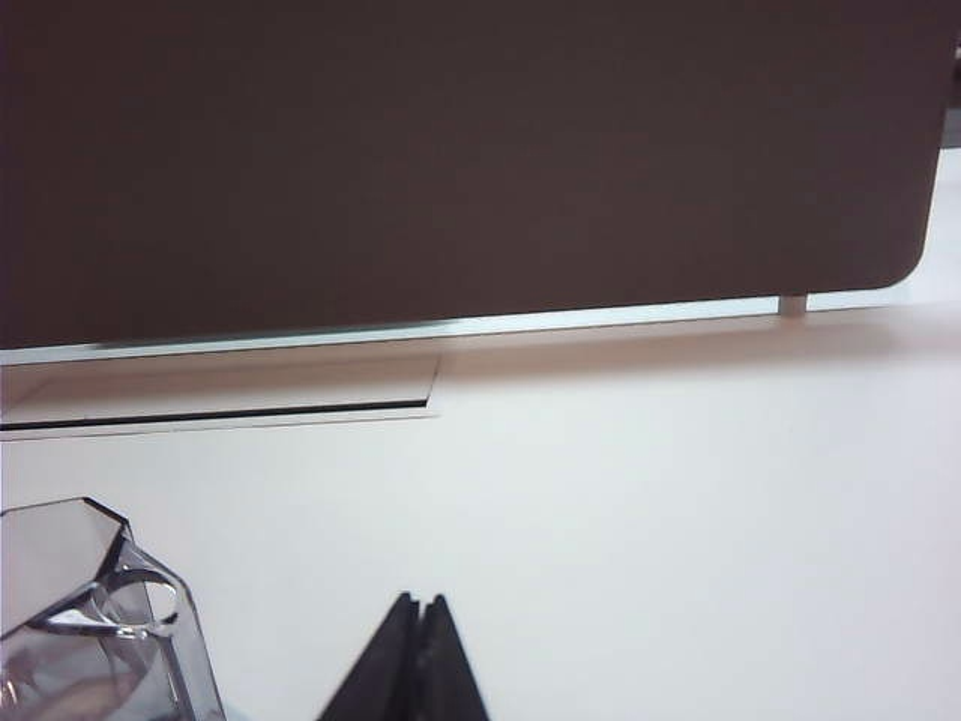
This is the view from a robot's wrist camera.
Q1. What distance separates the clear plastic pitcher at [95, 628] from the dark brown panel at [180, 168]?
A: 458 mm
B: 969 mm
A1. A

